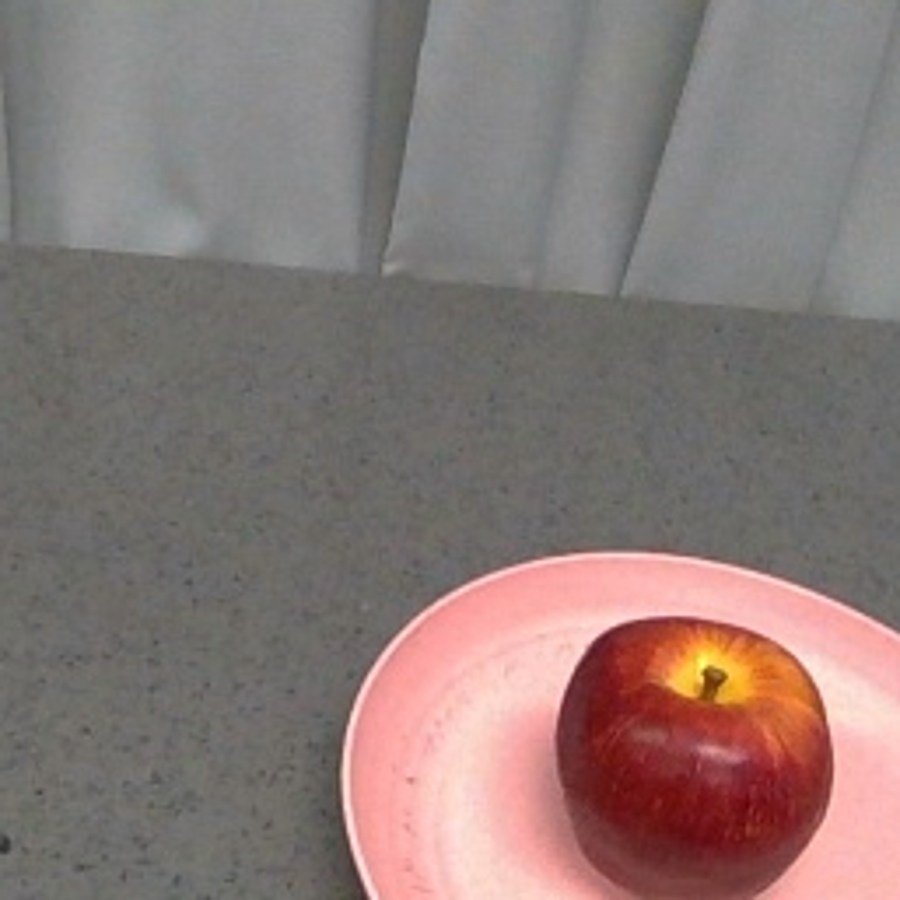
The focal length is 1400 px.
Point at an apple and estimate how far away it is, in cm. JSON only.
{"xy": [691, 726], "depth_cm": 38.3}
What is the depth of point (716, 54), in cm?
65.1
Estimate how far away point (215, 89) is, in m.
0.70
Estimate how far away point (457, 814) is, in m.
0.43
